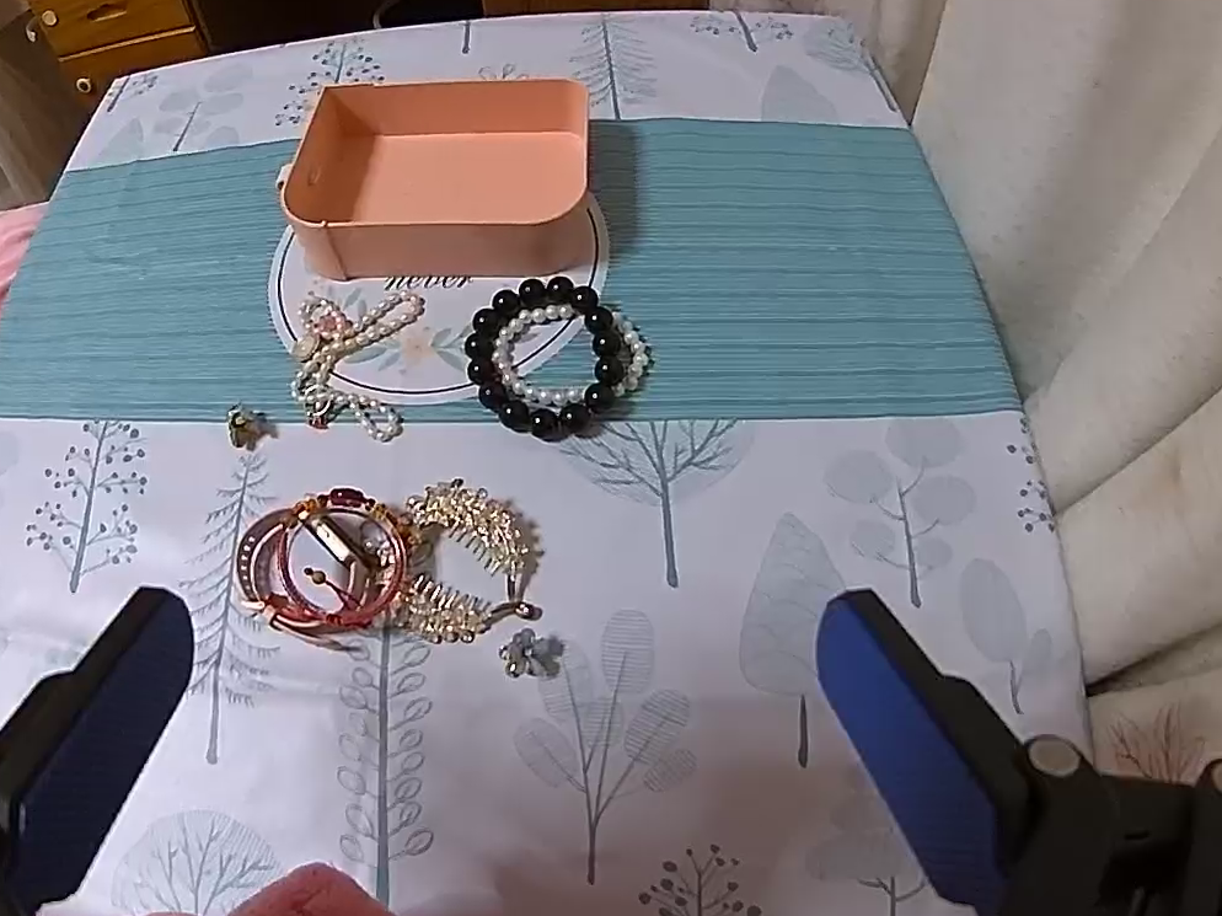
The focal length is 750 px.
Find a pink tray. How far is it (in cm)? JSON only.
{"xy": [465, 175], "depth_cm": 47.3}
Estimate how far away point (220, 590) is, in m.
0.346
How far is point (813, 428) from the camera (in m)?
0.360
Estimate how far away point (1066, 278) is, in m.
0.329
